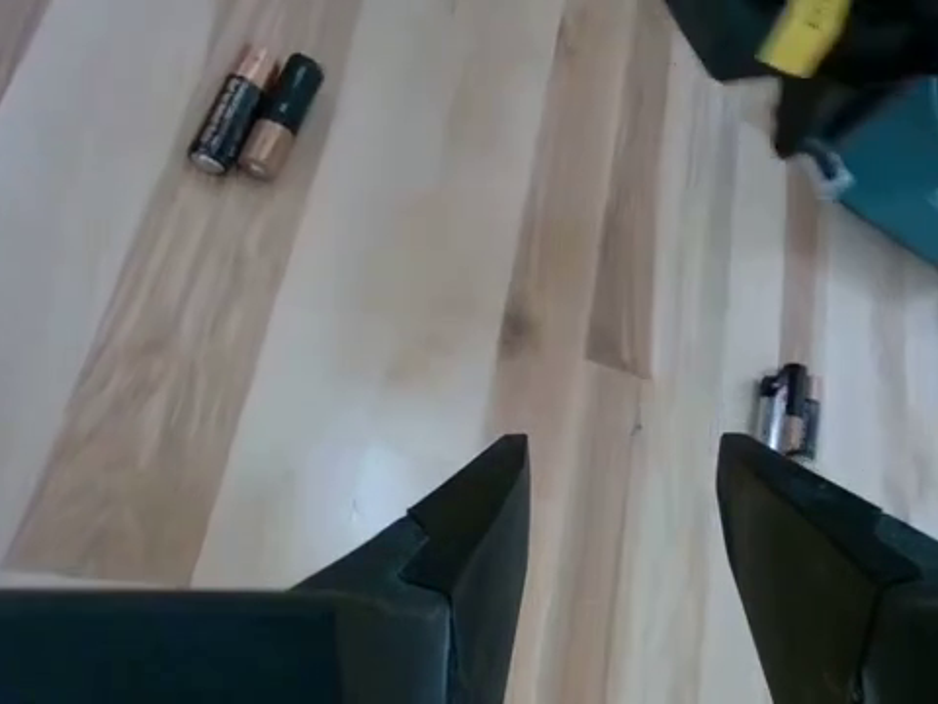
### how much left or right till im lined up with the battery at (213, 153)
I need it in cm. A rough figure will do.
left: 13cm

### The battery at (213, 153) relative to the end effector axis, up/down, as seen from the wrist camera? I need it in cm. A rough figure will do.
up: 5cm

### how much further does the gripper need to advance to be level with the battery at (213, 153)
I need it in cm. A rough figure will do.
12cm

